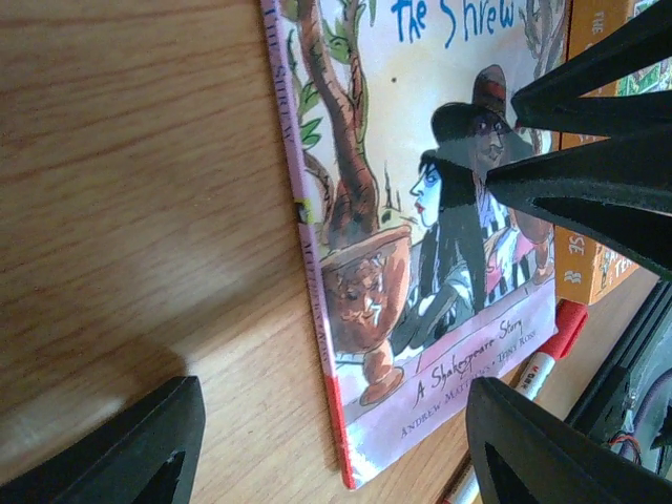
Prompt: Any idea how far point x=197, y=184 is from point x=329, y=415?
Options: 3.2 inches | 1.7 inches
Response: 3.2 inches

Prompt: the depth at point x=182, y=105?
Options: 3.2 inches | 6.8 inches
Response: 3.2 inches

Prompt: Quick one: depth of point x=478, y=237?
Options: 10.8 inches | 5.8 inches
Response: 5.8 inches

Prompt: what depth is point x=147, y=407 at
Options: 0.7 inches | 1.4 inches | 3.0 inches | 6.3 inches
Response: 3.0 inches

Prompt: Which is closest to the camera between point x=424, y=162 and point x=197, y=184?
Options: point x=197, y=184 | point x=424, y=162
Response: point x=197, y=184

Prompt: How far is point x=329, y=415 from me, looking through this camera?
Options: 10.1 inches | 1.3 inches | 2.5 inches | 5.0 inches
Response: 5.0 inches

Prompt: Checking: how far is point x=478, y=237 from point x=580, y=396?
Options: 4.5 inches | 9.7 inches
Response: 9.7 inches

Prompt: Is the camera more than 7 inches away from point x=580, y=396?
Options: No | Yes
Response: Yes

